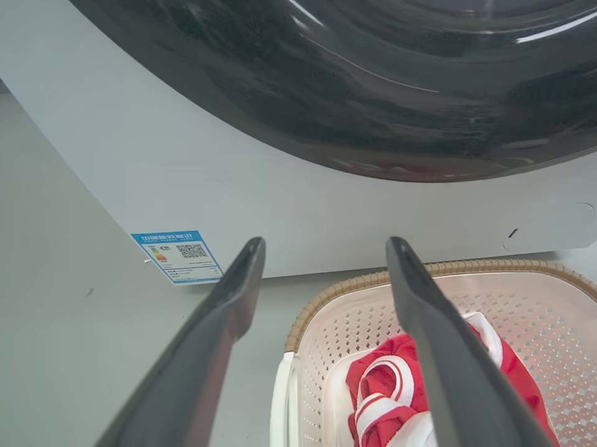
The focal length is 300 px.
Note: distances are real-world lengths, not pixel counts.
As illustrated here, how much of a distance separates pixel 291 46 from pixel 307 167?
99 mm

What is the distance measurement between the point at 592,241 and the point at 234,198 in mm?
469

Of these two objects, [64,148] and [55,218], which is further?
[55,218]

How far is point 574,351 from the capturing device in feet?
0.843

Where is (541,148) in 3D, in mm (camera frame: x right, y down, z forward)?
(172, -54, 197)

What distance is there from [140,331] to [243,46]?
39.4 centimetres

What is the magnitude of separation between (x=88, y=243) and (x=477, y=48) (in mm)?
590

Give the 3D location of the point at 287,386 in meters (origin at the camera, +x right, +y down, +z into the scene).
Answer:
(-0.008, 0.121, 0.216)

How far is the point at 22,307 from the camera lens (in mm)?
451

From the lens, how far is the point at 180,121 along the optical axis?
22.0 cm

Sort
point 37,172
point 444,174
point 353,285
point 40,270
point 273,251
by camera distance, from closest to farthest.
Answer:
point 444,174 → point 353,285 → point 273,251 → point 40,270 → point 37,172

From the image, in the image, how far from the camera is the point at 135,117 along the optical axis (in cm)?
21.8

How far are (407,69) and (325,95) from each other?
2.02 inches

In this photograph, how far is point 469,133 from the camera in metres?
0.193

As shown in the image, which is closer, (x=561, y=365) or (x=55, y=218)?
(x=561, y=365)

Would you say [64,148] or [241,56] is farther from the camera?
[64,148]

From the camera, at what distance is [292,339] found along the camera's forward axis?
23.9cm

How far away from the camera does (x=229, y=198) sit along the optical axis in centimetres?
28.4

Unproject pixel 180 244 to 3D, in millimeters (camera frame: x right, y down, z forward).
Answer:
(-130, 24, 342)

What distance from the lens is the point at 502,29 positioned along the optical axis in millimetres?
170

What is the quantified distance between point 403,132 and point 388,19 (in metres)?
0.064

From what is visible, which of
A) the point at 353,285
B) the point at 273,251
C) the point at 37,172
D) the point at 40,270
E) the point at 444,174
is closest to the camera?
the point at 444,174

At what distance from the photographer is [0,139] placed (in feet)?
2.461
